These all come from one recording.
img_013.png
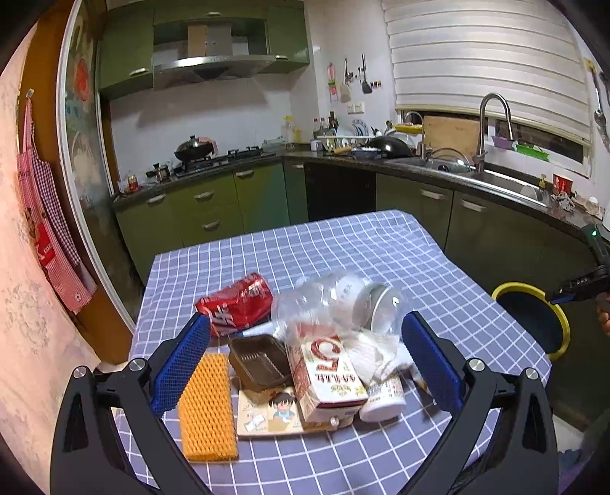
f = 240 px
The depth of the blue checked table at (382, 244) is 49.9cm.
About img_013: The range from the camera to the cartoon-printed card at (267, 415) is 19.0cm.
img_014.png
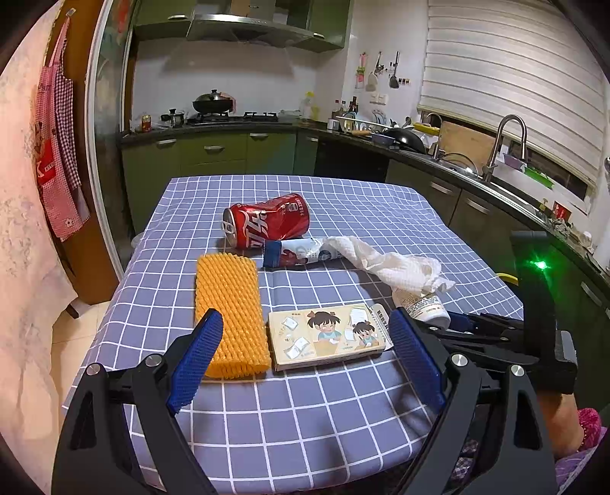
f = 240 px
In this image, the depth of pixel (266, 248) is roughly 26.9cm.
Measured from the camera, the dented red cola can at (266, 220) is 28.9cm away.
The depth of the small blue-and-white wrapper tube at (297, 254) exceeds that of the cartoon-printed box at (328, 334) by 8.4cm.
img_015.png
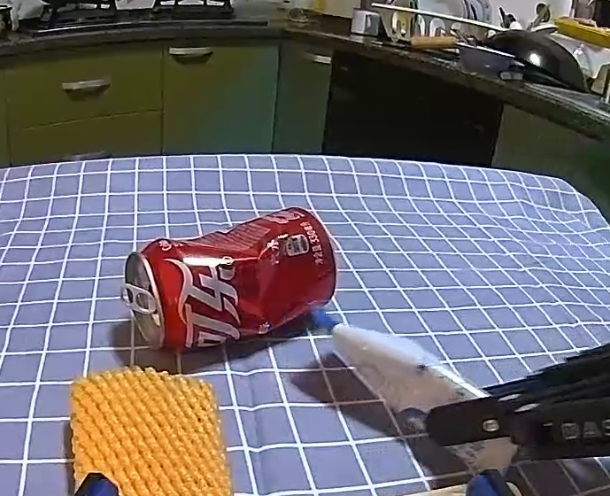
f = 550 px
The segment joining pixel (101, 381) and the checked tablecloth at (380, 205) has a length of 34.9cm.
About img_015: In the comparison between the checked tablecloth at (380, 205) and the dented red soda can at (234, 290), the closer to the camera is the dented red soda can.
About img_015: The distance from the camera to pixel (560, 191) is 60.7cm.
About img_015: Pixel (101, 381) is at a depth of 22.3cm.
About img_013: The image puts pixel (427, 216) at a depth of 87.3cm.
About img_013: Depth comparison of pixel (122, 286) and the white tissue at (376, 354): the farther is pixel (122, 286).
